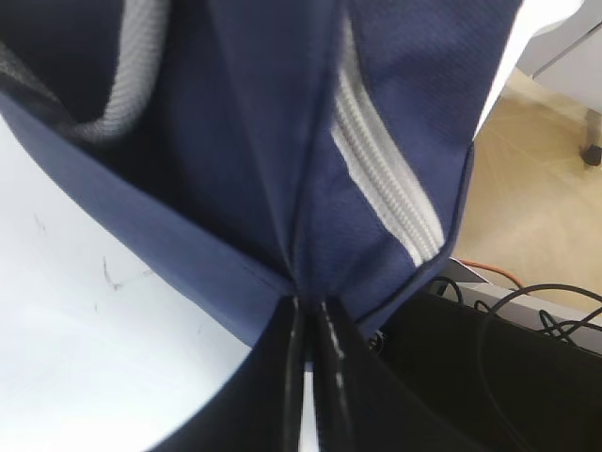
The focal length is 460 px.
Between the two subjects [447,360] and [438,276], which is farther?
[438,276]

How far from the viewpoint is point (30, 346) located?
0.859ft

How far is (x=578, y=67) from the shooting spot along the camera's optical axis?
43.39 inches

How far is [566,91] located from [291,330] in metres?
1.34

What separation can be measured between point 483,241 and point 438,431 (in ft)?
3.77

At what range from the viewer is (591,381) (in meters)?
0.53

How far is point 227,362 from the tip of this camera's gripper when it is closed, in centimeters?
17.4

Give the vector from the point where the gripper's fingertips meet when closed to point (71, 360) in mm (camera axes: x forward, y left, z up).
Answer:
(144, 134, -49)

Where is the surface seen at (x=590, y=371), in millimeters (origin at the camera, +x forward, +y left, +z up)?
(541, -334, -185)

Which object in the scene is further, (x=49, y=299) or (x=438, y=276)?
(x=438, y=276)

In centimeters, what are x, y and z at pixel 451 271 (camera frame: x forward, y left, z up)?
(94.7, -30.4, -12.3)

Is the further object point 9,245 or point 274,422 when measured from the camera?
point 9,245

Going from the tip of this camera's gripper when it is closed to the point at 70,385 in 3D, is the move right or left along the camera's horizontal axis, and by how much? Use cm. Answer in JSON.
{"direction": "left", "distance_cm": 13.3}

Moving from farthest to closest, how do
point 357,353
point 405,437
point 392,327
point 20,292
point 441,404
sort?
1. point 392,327
2. point 441,404
3. point 20,292
4. point 357,353
5. point 405,437

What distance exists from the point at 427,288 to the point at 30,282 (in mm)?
773

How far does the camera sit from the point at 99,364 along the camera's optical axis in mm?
266

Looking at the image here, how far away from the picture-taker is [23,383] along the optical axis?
0.26m

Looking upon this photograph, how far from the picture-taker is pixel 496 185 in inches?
46.08

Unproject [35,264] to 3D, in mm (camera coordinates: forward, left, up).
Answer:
(270, 155, -30)

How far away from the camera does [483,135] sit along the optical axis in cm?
119.7

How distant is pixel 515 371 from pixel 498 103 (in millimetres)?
828

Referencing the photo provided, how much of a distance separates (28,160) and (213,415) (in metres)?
0.27

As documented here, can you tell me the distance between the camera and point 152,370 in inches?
10.63

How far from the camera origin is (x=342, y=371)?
82mm

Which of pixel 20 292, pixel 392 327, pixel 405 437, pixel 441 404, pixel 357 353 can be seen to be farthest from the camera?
pixel 392 327

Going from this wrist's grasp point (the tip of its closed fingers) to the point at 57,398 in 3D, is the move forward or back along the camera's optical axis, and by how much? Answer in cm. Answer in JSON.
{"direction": "forward", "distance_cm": 13.9}

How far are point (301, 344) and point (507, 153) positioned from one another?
4.043 ft
